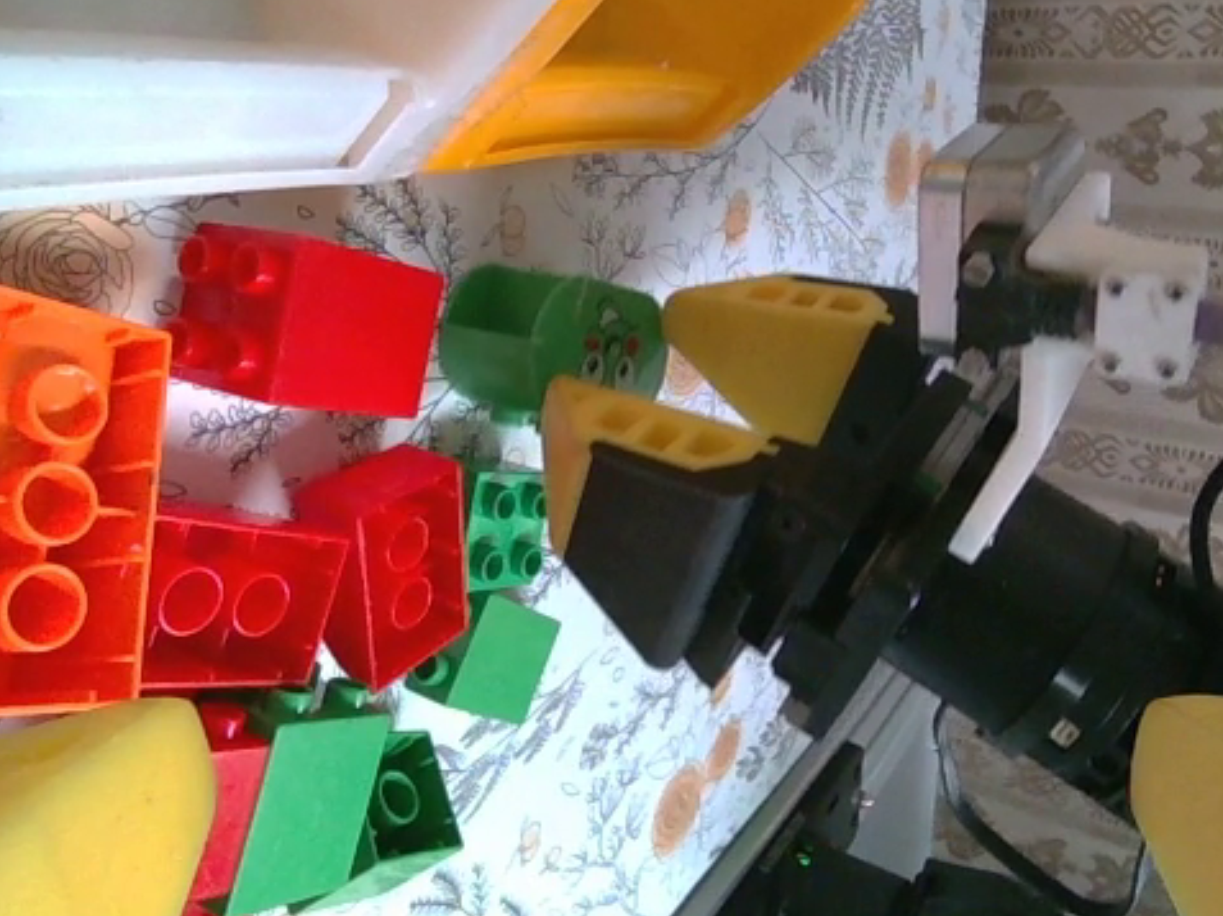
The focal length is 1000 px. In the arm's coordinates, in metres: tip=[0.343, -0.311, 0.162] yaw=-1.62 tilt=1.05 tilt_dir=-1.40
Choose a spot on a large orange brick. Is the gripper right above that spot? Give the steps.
Large orange brick: at (21, 499)
Spot straight below the gripper: (36, 508)
Offset right in the picture ~ -0.001 m
Offset up in the picture ~ 0.002 m
Picture right, in the arm's axes = (cos(yaw), sin(yaw)) = (cos(-1.62), sin(-1.62)) = (-0.049, -0.999)
Picture up, in the arm's axes = (-sin(yaw), cos(yaw)) = (0.999, -0.049)
Move = offset right * picture right + offset up * picture up = -0.001 * (-0.049, -0.999) + 0.002 * (0.999, -0.049) = (0.002, 0.001) m
Target = tip + move = (0.343, -0.311) + (0.002, 0.001) = (0.345, -0.310) m
Length of the move = sqrt(0.002**2 + 0.001**2) = 0.002 m
Lined up (within 0.02 m)? 0.002 < 0.02, so yes
